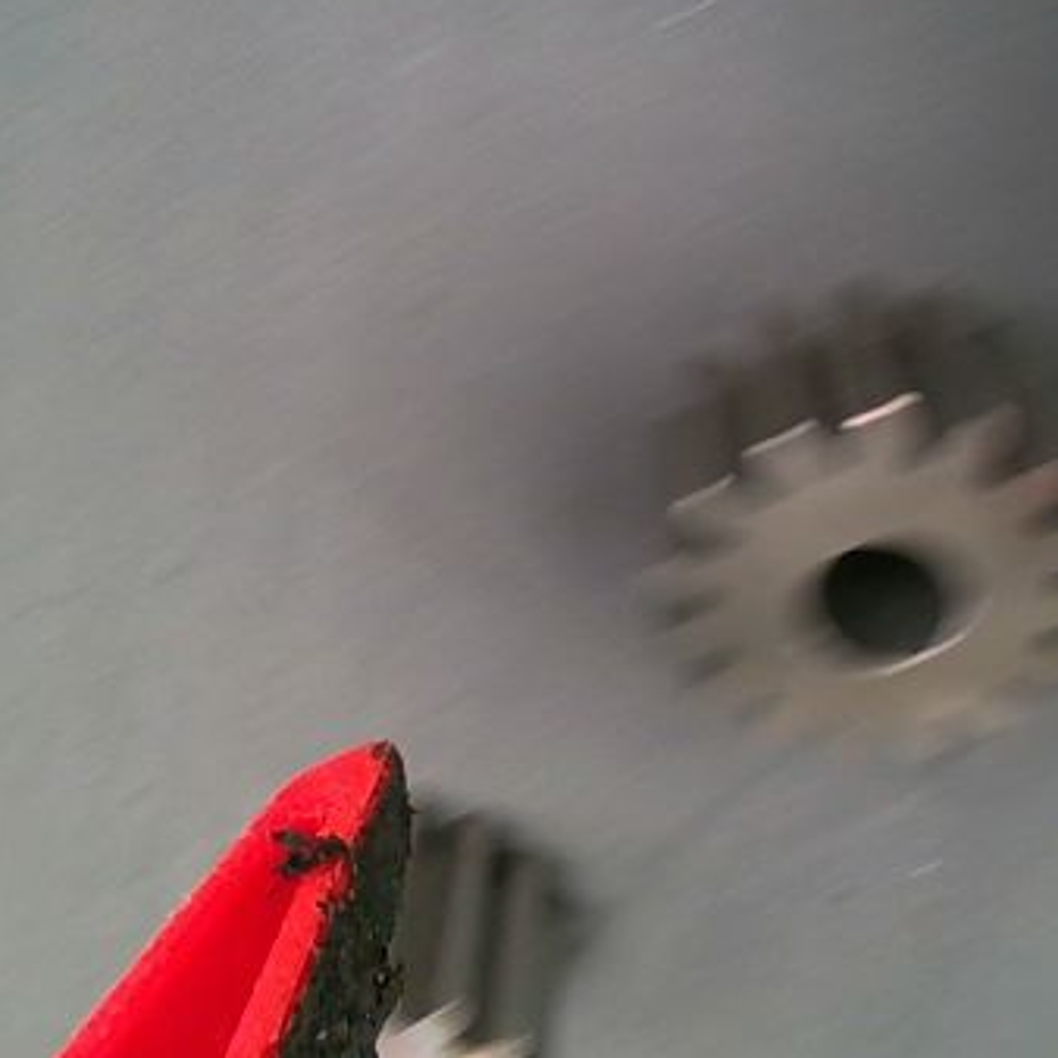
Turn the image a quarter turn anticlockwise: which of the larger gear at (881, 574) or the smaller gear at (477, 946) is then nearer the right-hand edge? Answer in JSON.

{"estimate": "the smaller gear"}

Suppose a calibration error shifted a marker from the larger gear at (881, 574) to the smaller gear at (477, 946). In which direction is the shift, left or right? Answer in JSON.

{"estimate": "left"}

